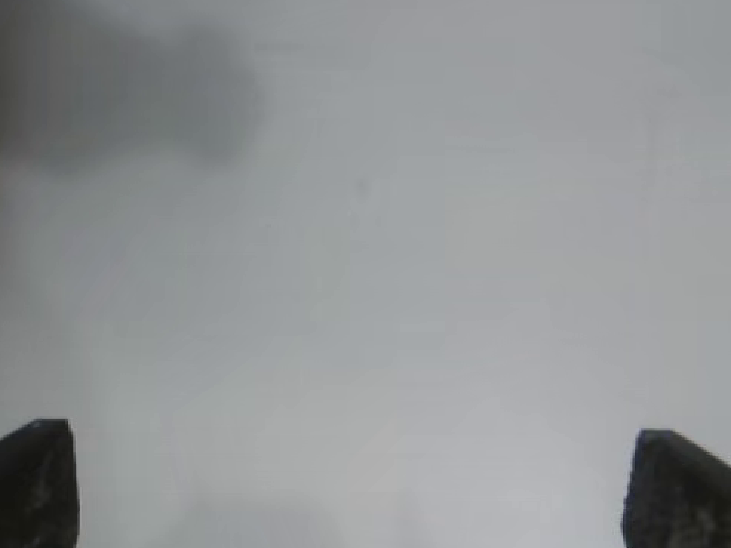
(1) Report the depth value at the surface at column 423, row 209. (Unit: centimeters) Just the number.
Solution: 38.8
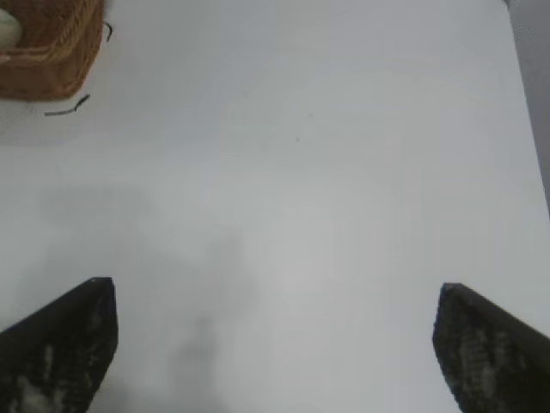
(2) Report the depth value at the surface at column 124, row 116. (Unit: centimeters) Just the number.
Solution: 46.6
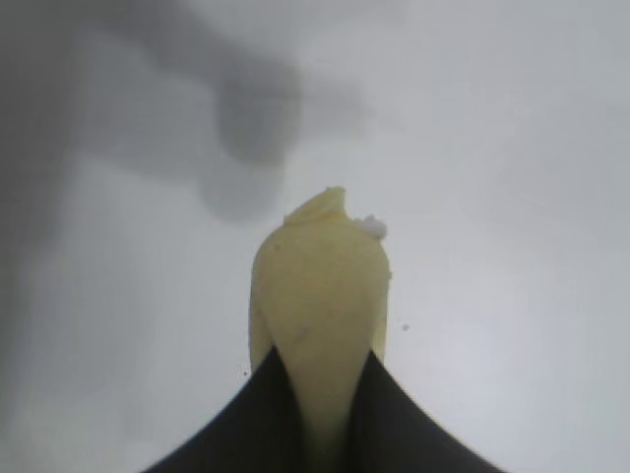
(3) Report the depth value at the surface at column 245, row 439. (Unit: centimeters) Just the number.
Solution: 7.1
